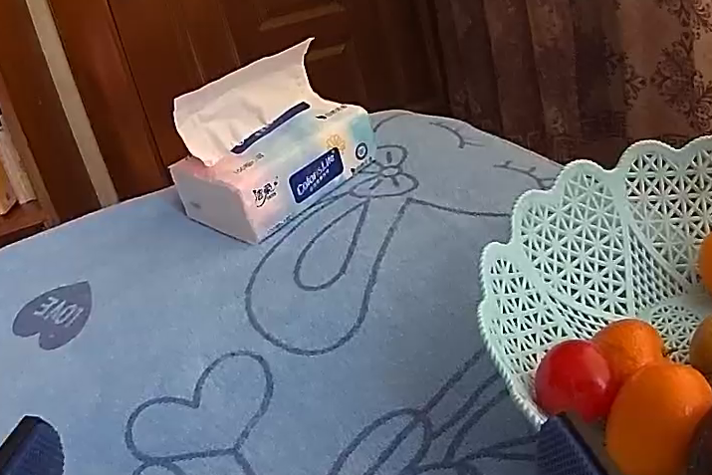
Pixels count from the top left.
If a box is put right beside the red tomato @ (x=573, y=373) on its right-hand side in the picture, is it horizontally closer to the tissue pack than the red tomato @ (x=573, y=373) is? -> no
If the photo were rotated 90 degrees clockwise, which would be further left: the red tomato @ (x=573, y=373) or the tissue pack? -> the red tomato
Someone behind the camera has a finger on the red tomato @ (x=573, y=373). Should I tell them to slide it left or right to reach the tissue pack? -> left
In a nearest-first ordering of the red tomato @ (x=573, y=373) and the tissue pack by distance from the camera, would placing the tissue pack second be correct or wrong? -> correct
